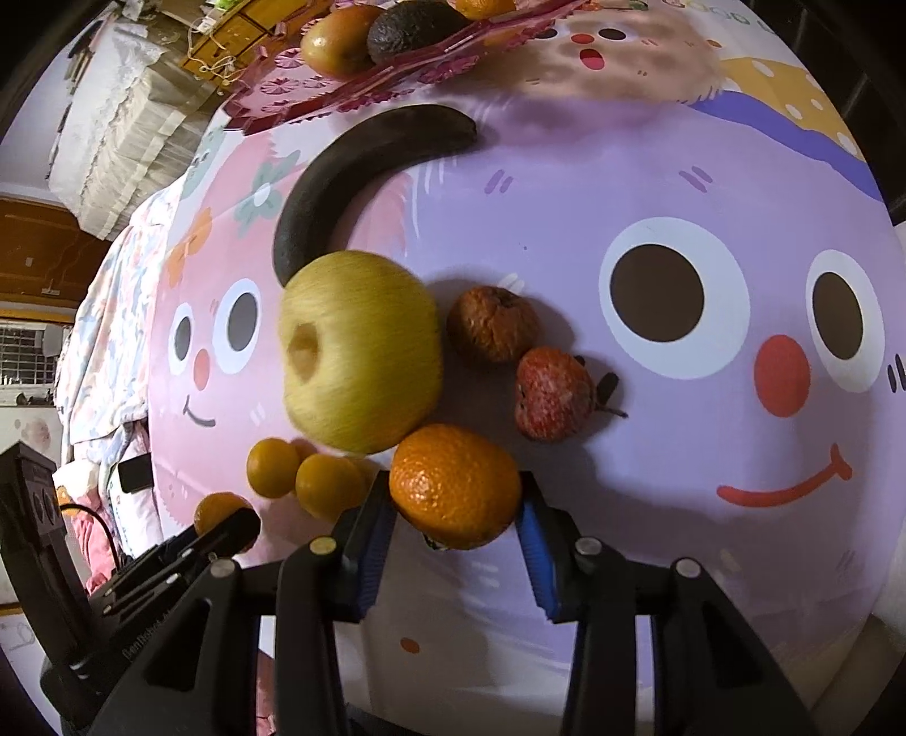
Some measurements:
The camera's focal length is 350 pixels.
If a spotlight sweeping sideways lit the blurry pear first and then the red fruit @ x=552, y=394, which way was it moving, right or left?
right
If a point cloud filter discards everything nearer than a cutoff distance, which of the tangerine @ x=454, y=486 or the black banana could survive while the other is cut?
the black banana
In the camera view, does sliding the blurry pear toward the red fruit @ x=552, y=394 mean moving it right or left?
right
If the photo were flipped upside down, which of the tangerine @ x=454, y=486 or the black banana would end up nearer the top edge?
the tangerine
